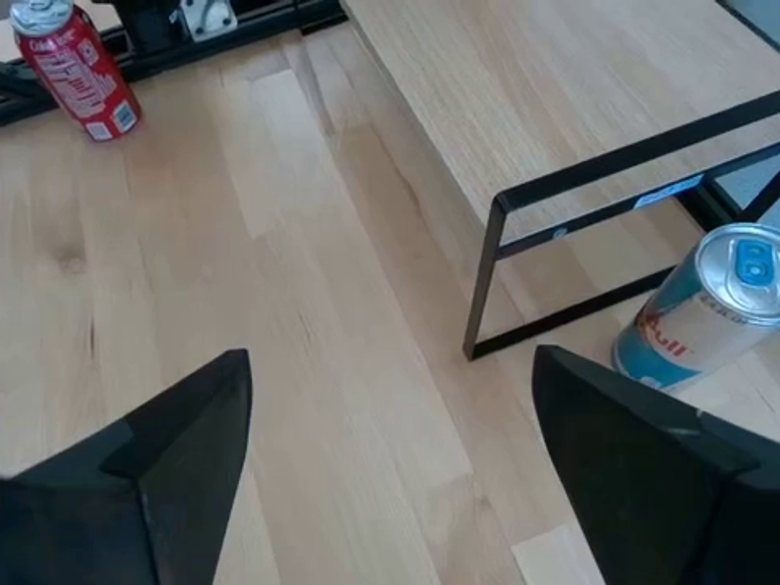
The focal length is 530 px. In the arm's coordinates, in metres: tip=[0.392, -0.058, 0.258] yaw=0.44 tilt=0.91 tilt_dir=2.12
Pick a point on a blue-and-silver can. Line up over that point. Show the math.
Blue-and-silver can: at (723, 309)
Spot straight below the gripper: (414, 535)
Gap right in the picture ≈ 0.152 m
Gap up in the picture ≈ 0.079 m
Picture right, in the arm's axes = (cos(yaw), sin(yaw)) = (cos(0.44), sin(0.44)) = (0.905, 0.426)
Picture up, in the arm's axes = (-sin(yaw), cos(yaw)) = (-0.426, 0.905)
Move = gap right × picture right + gap up × picture up = 0.152 × (0.905, 0.426) + 0.079 × (-0.426, 0.905) = (0.104, 0.136) m
New position = tip + move = (0.392, -0.058) + (0.104, 0.136) = (0.496, 0.078) m
Distance to move = √(0.104² + 0.136²) = 0.171 m
Lined up before the move (within 0.02 m)? 0.171 ≥ 0.02, so no
